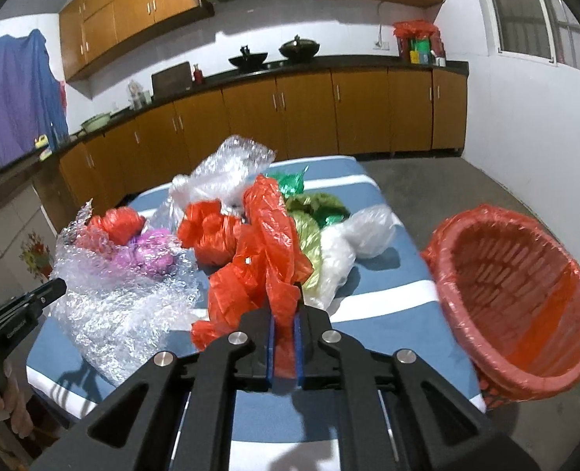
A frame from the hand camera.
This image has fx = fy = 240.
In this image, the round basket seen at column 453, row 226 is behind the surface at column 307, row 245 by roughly 1.4 inches.
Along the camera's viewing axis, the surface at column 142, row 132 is 60.2 inches out.
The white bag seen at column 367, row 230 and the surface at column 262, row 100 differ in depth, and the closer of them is the white bag seen at column 367, row 230.
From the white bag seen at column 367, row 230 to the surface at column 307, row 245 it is 2.5 inches.
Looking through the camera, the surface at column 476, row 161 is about 58.2 inches away.
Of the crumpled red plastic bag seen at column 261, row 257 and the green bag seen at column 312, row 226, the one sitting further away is the green bag.
